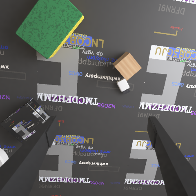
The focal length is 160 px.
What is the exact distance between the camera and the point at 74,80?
34.1 cm

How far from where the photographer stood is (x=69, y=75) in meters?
0.337

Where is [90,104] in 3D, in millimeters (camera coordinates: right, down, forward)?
(-15, 14, 358)

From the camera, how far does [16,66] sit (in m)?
0.331

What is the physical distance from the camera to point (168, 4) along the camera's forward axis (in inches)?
11.57

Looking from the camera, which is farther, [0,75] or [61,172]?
[61,172]

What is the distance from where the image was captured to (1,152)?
388 mm

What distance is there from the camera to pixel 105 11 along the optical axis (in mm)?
299

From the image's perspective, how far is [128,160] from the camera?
0.410 meters

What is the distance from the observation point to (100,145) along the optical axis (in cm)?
39.4

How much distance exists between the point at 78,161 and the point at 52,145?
0.244ft

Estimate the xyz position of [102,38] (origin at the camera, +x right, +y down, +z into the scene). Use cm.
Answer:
(0.8, -11.4, 31.4)

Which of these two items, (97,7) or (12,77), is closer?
(97,7)

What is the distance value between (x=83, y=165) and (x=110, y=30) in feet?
1.045

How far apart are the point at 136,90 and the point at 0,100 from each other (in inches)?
11.17

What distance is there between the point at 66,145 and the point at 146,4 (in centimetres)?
34.1
